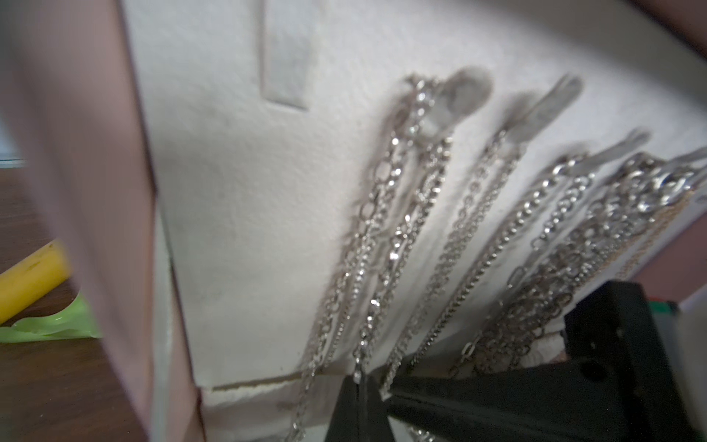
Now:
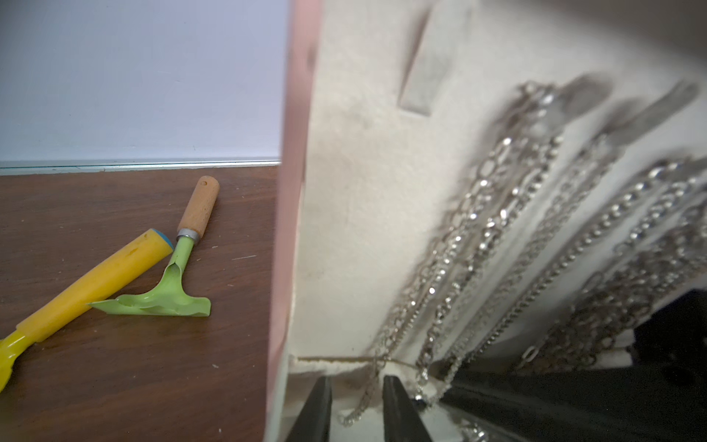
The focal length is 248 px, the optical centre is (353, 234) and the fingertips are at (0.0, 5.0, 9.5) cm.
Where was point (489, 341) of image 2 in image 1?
[428, 342]
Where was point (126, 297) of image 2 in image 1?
[28, 321]
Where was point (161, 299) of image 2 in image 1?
[77, 320]
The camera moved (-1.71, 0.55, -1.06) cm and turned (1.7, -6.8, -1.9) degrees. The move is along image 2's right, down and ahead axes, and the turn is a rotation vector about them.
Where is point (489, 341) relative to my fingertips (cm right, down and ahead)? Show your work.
Match in image 1: (428, 342)
Lens distortion: small
With the camera's turn undone = (428, 342) rotated by (-1.7, 6.8, 1.9) degrees = (459, 359)
Parallax in x = 459 − 489 = -30 px
Pixels from centre = 459 − 353 = 106 px
Depth = (focal length × move right − pixels from centre × move ahead) / parallax = (248 × (-1.71) − 106 × (-1.06)) / (-30) = (-424.08 − (-112.36)) / (-30) = -311.72 / (-30) = 10.4 cm
Right of the camera ≈ 5.7 cm
Down from the camera ≈ 4.2 cm
From the fingertips = (right, down, depth) − fingertips = (5.7, 4.2, 10.4) − (0.0, 5.0, 9.5) = (5.7, -0.8, 0.9) cm
Between the fingers? no
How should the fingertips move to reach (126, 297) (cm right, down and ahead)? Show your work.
Match in image 1: (28, 321)
Lens distortion: small
With the camera's turn undone = (28, 321) rotated by (-1.7, 6.8, 1.9) degrees = (93, 308)
Parallax in x = 93 − 126 = -33 px
Pixels from centre = 93 − 353 = -260 px
Depth = (focal length × move right − pixels from centre × move ahead) / parallax = (248 × (-1.71) − (-260) × (-1.06)) / (-33) = (-424.08 − 275.6) / (-33) = -699.68 / (-33) = 21.2 cm
Right of the camera ≈ -19.5 cm
Down from the camera ≈ 5.0 cm
From the fingertips = (right, down, depth) − fingertips = (-19.5, 5.0, 21.2) − (0.0, 5.0, 9.5) = (-19.5, 0.0, 11.7) cm
Between the fingers? no
